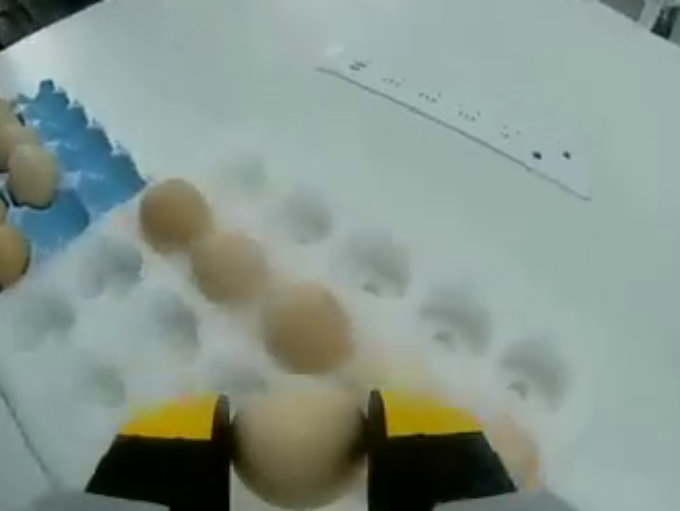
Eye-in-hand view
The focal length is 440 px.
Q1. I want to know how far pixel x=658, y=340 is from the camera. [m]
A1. 0.239 m

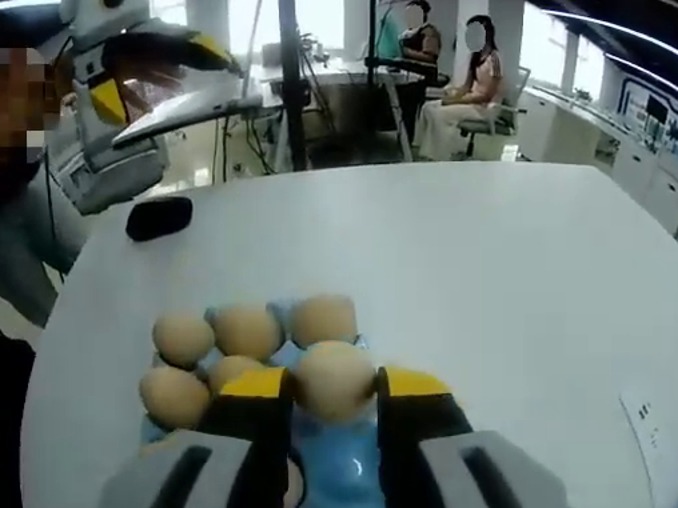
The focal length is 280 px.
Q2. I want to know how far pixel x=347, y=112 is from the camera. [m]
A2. 1.888 m

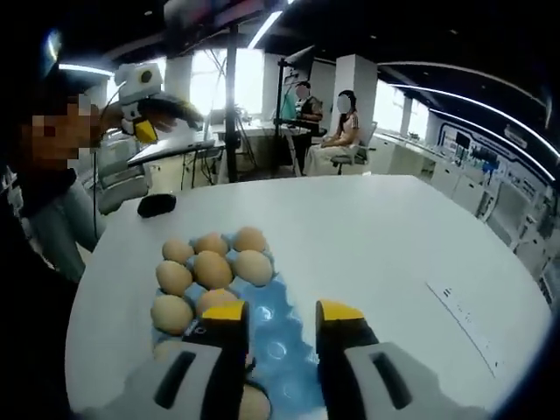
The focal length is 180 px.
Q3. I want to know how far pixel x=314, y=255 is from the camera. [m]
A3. 0.275 m

